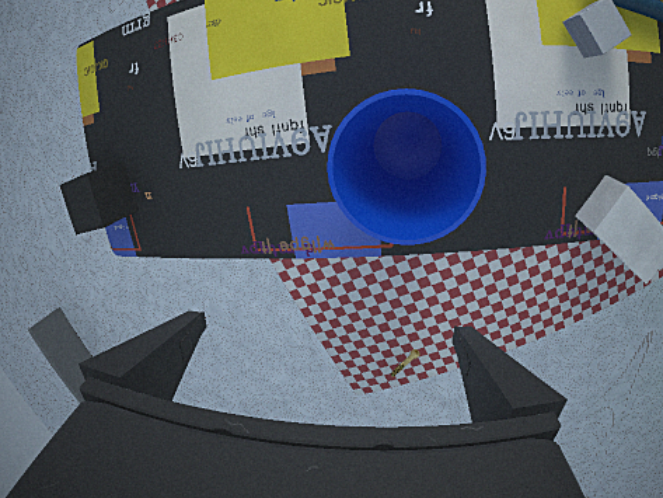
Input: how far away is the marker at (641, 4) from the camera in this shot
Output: ~6.4 inches.
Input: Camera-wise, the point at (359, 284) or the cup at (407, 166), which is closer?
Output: The cup at (407, 166).
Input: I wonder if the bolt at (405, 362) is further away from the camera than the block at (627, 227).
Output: Yes.
